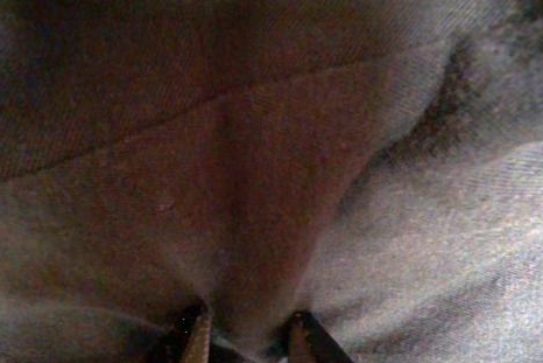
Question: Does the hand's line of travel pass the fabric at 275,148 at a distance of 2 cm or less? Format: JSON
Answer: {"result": false}

